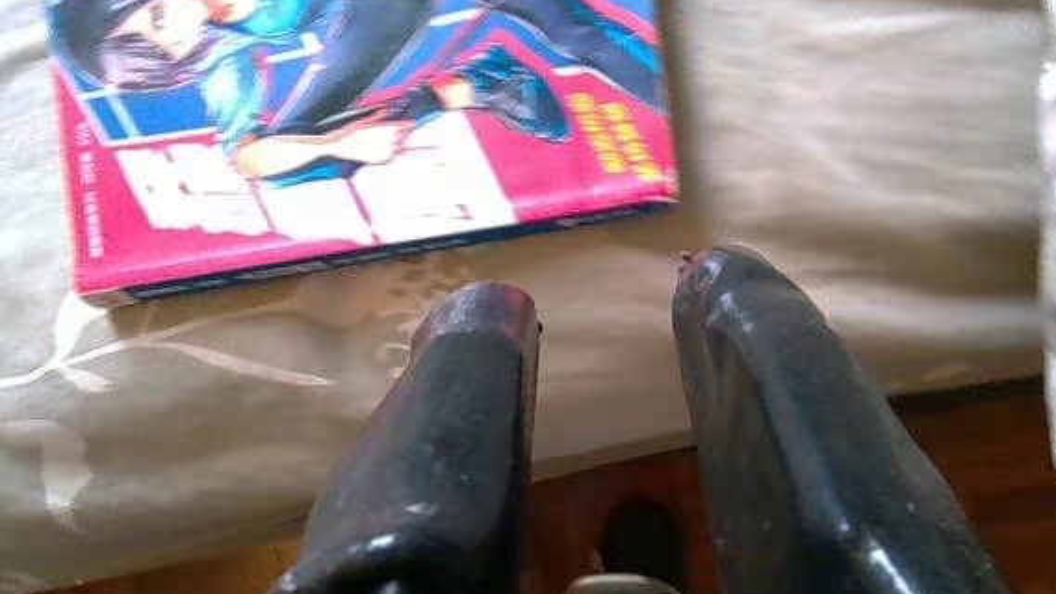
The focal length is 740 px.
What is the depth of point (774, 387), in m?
0.067
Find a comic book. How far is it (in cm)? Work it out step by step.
Location: (279, 114)
Edges: (62, 129), (659, 58)
Size in pixels = sqrt((659 - 62)^2 + (129 - 58)^2) = 601 px
True size: about 20.9 cm
Distance = focal length * true size / size in pixels = 740 * 20.9 / 601 = 25.7 cm
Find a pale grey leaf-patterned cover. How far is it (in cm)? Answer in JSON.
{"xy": [856, 86], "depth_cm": 24.0}
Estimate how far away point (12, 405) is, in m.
0.275
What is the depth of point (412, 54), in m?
0.243
